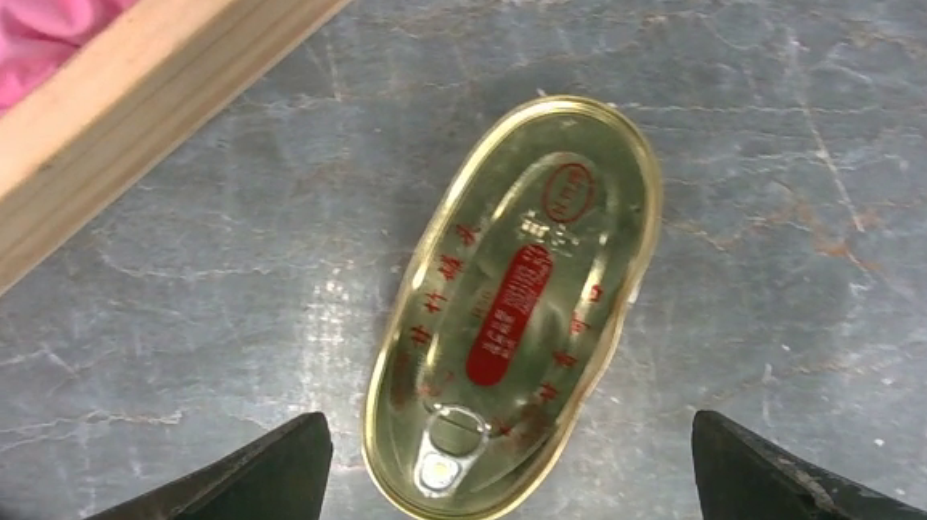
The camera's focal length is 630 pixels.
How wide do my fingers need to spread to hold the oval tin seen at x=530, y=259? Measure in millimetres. 73 millimeters
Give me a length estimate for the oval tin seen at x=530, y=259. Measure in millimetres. 149 millimeters
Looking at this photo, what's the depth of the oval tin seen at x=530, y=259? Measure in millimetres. 206 millimeters
